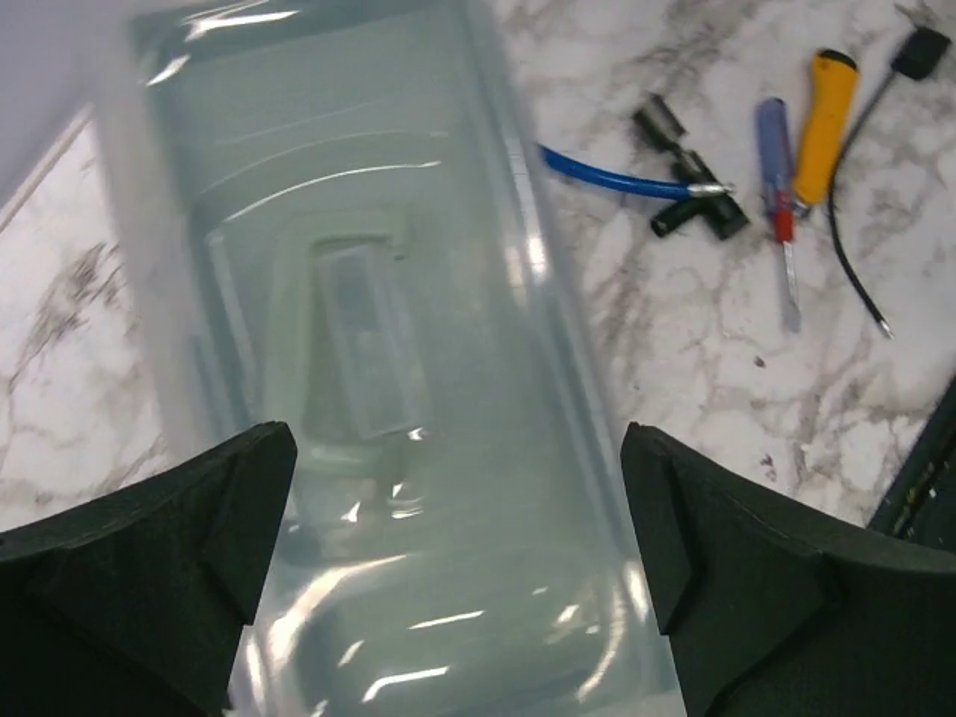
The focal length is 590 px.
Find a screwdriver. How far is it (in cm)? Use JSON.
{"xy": [771, 111], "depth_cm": 47.3}
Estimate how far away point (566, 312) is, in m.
0.469
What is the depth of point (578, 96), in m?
0.487
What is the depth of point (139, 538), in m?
0.086
